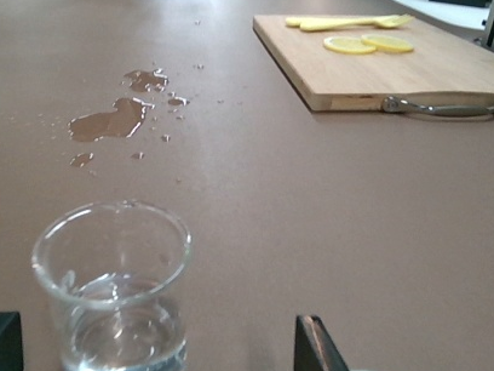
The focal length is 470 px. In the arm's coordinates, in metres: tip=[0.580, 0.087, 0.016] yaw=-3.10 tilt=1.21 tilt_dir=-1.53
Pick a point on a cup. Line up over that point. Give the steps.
Cup: at (110, 261)
Spot straight below the gripper: (164, 360)
Error right in the picture ≈ -0.027 m
Error up in the picture ≈ 0.051 m
Picture right, in the arm's axes = (cos(yaw), sin(yaw)) = (cos(-3.10), sin(-3.10)) = (-0.999, -0.042)
Picture up, in the arm's axes = (-sin(yaw), cos(yaw)) = (0.042, -0.999)
Move = error right × picture right + error up × picture up = -0.027 × (-0.999, -0.042) + 0.051 × (0.042, -0.999) = (0.029, -0.050) m
New position = tip + move = (0.580, 0.087) + (0.029, -0.050) = (0.609, 0.037) m
Distance to move = √(0.029² + (-0.050)²) = 0.058 m
Lined up before the move (within 0.02 m)? 0.058 ≥ 0.02, so no
